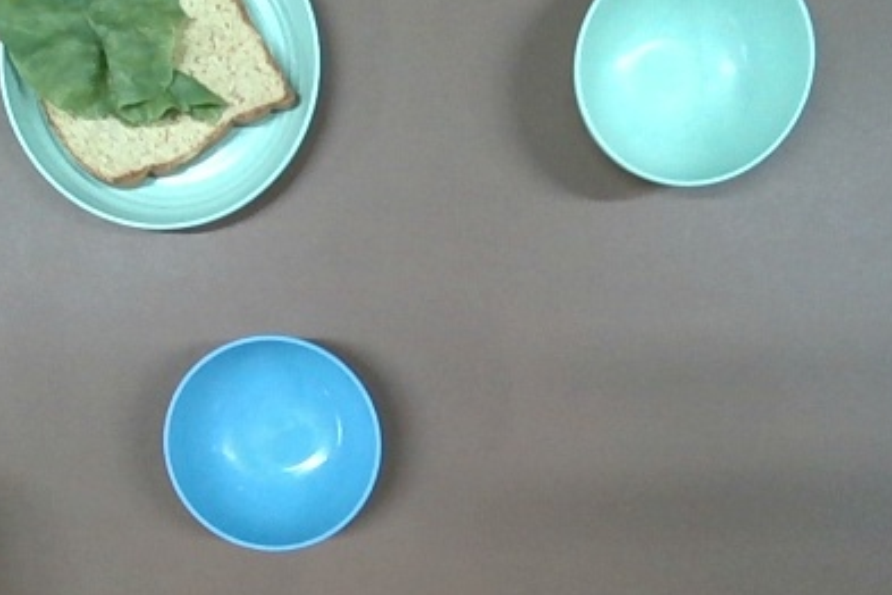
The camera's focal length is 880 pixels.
**Determine if the blue bowl seen at (x=273, y=443) sits right or left of the green bowl seen at (x=695, y=62) in the picture.
A: right B: left**
B

**To place the green bowl seen at (x=695, y=62) at the blue bowl seen at (x=273, y=443), would a person move it down or up in the picture?
A: up B: down**
B

**Is the width of the blue bowl seen at (x=273, y=443) too great for fingers that open to 6 cm?
A: No B: Yes**
B

